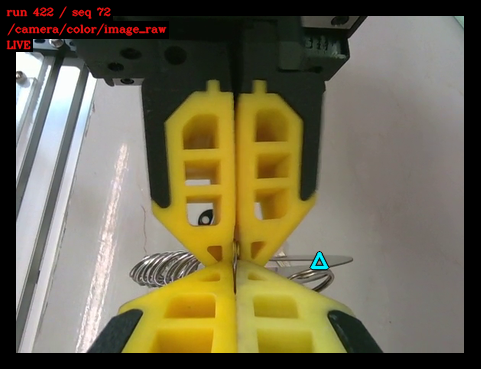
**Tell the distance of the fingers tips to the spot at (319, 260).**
about 17.5 centimeters

